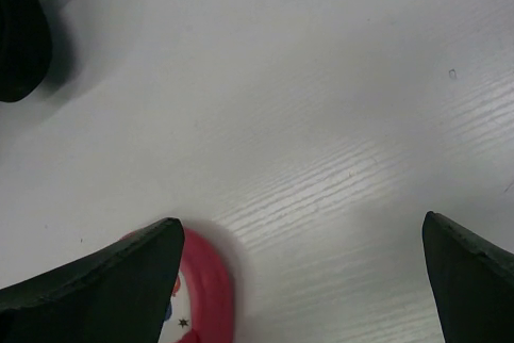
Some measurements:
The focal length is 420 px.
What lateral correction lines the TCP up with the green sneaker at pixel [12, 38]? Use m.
Best guess: 0.191 m to the left.
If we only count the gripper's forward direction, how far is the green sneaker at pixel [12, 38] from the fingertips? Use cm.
Approximately 15.9 cm.
